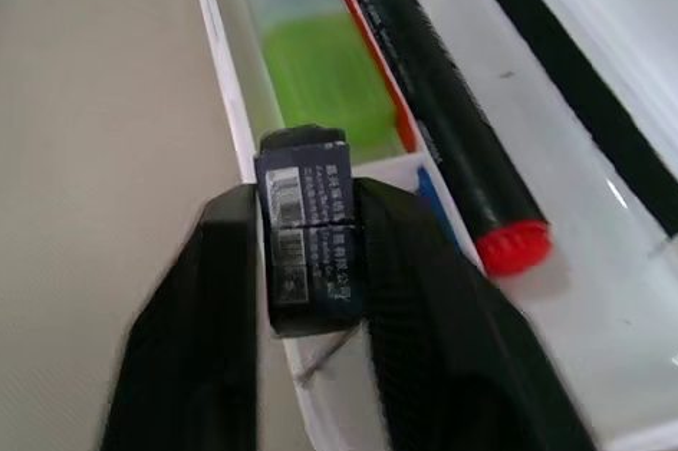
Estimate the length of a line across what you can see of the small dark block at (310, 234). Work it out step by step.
Physical span ~ 3.4 cm
Opposite edges: (300, 126), (320, 333)
Apparent span = sqrt((320 - 300)**2 + (333 - 126)**2) = 208 px
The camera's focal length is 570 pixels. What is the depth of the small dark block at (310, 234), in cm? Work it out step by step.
Distance from the camera = focal length * physical span / apparent span = 570 * 3.4 / 208 = 9.3 cm
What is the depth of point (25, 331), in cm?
14.0
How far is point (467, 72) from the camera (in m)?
0.16
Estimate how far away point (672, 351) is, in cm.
11.6
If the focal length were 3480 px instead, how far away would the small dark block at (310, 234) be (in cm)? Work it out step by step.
Distance from the camera = focal length * physical span / apparent span = 3480 * 3.4 / 208 = 56.9 cm
